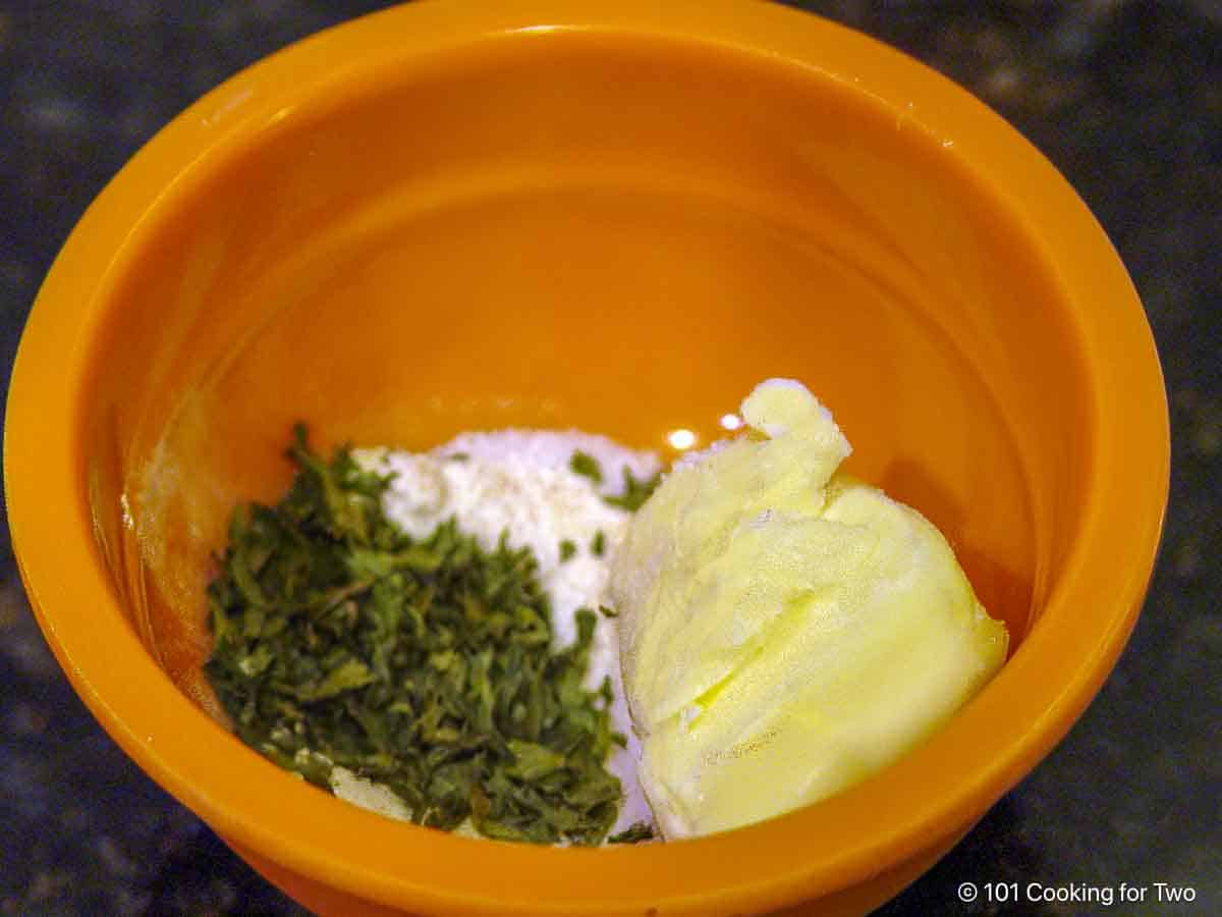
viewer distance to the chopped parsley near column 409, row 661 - 8.9 inches.
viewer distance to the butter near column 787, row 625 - 7.7 inches.
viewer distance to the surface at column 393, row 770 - 8.5 inches.
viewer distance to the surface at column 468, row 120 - 8.8 inches.
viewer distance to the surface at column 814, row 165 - 8.6 inches.
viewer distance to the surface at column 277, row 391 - 9.0 inches.
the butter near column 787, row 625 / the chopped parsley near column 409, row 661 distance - 1.9 inches.
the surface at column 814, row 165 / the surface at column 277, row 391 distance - 2.4 inches.
